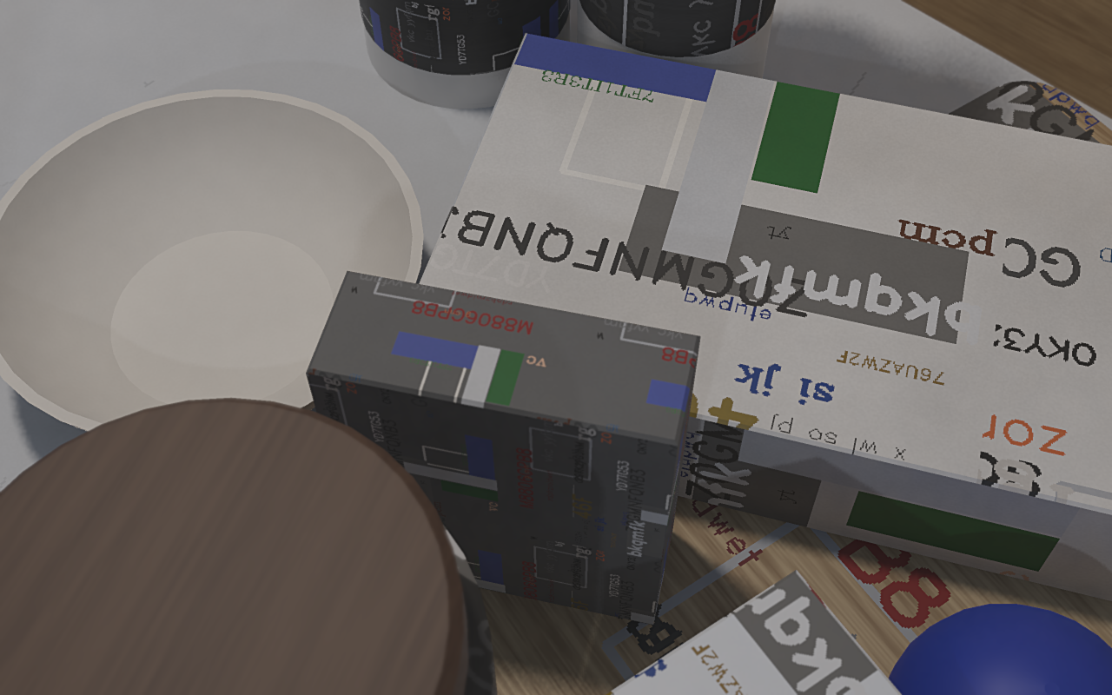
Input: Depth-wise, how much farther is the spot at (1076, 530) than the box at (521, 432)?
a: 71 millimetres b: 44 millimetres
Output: b
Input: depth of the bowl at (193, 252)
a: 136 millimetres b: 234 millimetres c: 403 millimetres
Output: c
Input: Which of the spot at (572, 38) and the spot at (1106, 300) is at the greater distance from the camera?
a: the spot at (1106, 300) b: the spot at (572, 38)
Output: b
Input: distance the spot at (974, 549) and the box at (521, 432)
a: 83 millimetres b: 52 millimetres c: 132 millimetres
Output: c
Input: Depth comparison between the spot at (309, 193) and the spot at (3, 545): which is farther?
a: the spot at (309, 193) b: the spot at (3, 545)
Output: a
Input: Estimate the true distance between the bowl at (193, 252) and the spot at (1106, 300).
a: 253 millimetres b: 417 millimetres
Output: a
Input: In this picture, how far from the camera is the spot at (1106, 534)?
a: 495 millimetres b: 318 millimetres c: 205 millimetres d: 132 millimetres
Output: b
